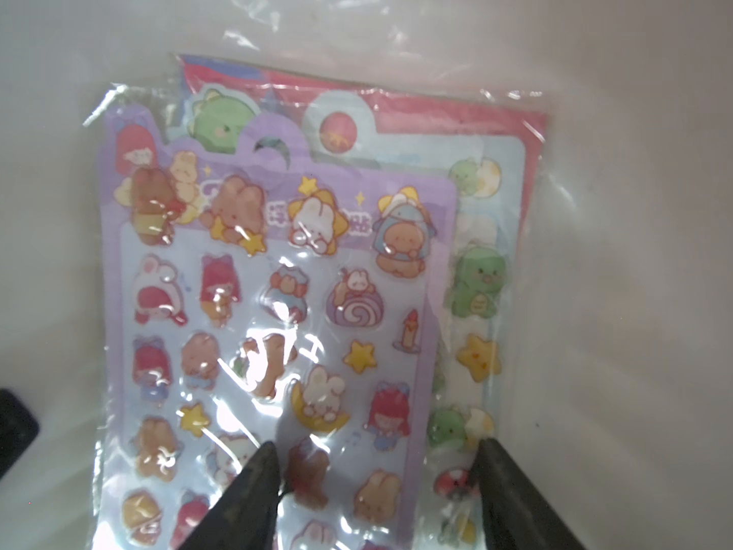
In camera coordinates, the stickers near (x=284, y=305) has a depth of 9 cm.
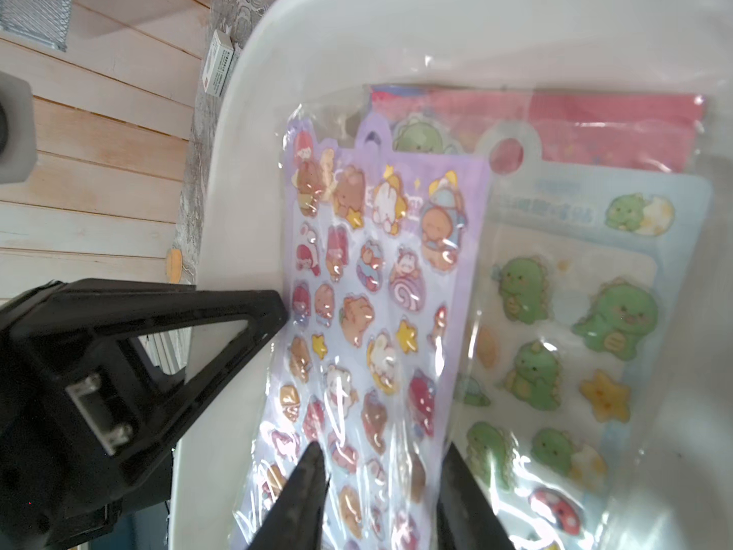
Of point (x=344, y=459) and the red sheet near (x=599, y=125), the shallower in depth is the red sheet near (x=599, y=125).
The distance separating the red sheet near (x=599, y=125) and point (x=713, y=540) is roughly 10 cm.
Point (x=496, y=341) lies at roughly 10 cm from the camera.
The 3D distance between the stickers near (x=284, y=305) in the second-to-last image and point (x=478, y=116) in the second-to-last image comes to 7 cm.
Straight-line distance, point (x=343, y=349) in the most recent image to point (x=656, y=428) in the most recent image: 10 cm.
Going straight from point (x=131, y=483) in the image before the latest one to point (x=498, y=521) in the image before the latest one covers 10 cm.
